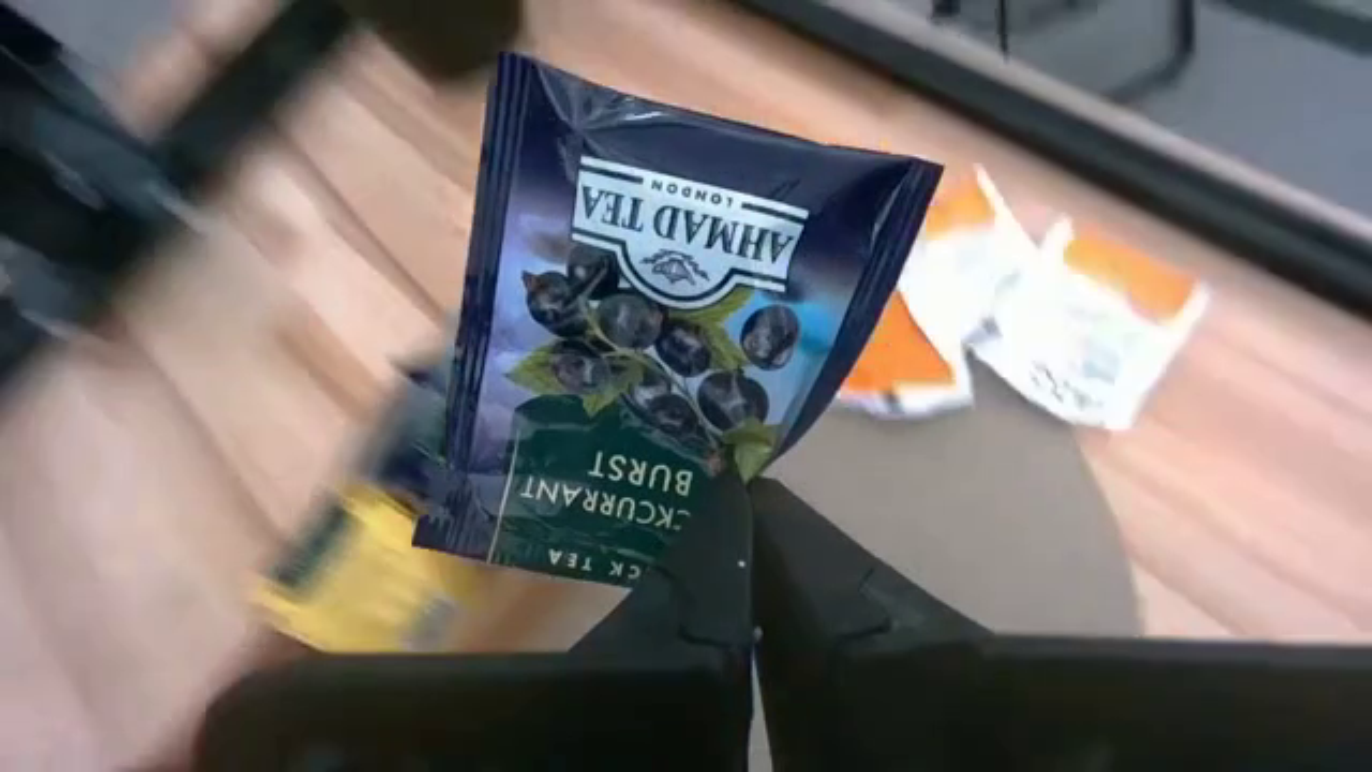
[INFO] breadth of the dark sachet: 2.2 inches
